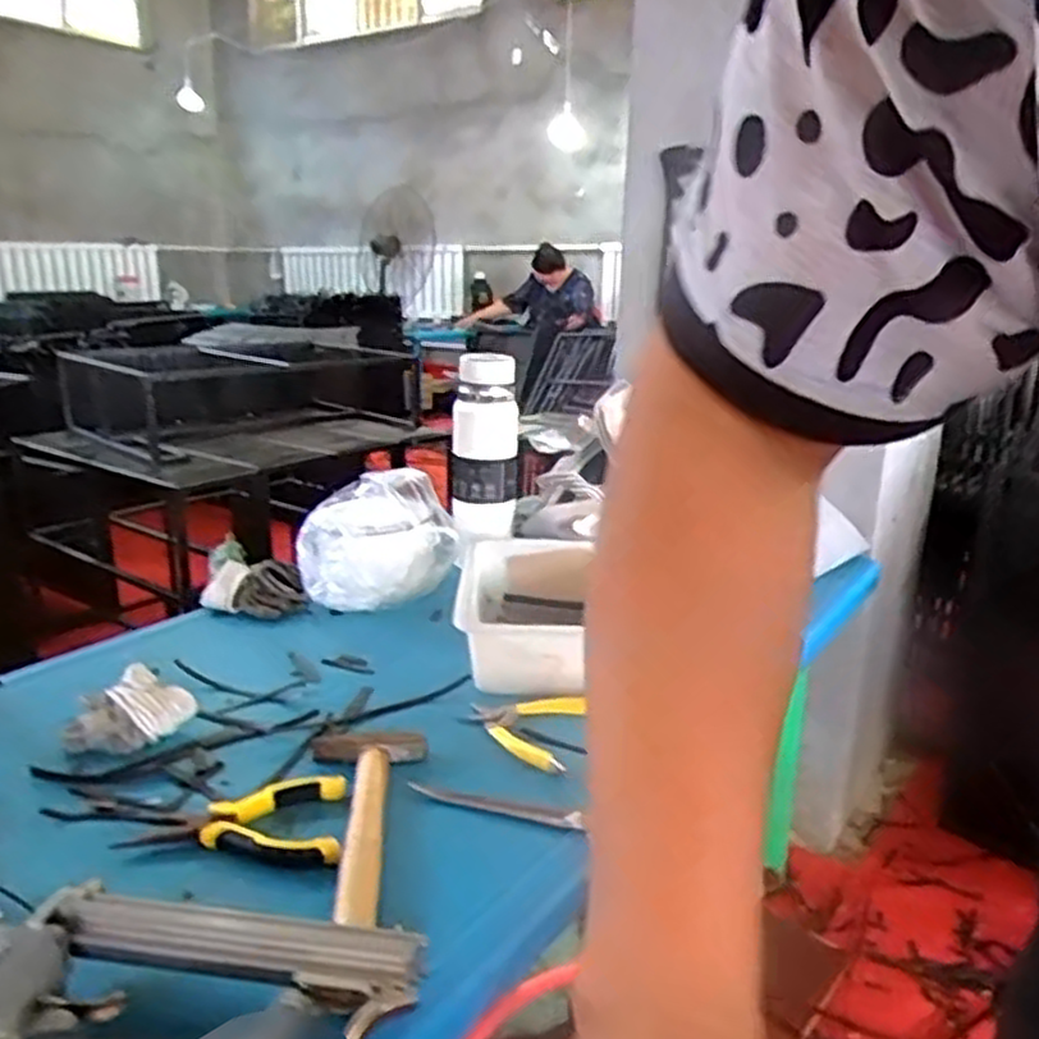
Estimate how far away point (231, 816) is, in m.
0.613
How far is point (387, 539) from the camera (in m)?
1.006
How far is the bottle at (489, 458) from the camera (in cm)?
112.2
